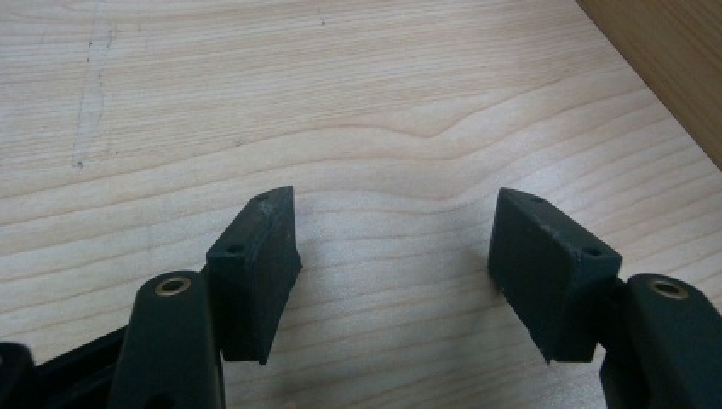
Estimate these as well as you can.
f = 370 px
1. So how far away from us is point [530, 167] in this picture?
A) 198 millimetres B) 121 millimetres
B
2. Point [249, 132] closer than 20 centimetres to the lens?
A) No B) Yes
B
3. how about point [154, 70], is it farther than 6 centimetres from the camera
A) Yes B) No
A
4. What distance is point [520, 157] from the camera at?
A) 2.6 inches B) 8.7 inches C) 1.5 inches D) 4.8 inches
D
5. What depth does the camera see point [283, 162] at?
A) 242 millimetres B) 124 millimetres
B
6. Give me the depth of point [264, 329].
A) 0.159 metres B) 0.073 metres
B
